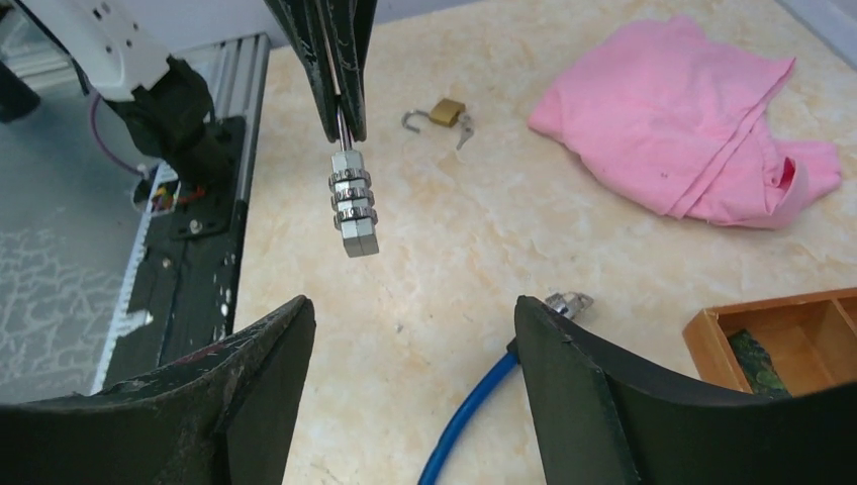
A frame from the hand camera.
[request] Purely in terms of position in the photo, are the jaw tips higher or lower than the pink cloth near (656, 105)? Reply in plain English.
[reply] The jaw tips are lower in the photo.
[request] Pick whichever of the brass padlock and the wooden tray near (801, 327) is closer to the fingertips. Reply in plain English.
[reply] Between the brass padlock and the wooden tray, the end effector is closest to the wooden tray.
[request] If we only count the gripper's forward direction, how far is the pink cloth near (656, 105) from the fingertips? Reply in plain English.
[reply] Along where the gripper points, the separation between its tips and the pink cloth is 32.0 centimeters.
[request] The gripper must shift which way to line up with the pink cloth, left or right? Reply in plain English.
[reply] The pink cloth is positioned to the gripper's right.
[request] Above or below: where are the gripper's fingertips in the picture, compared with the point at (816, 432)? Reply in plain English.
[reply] The gripper's fingertips appear above the point at (816, 432) in the picture.
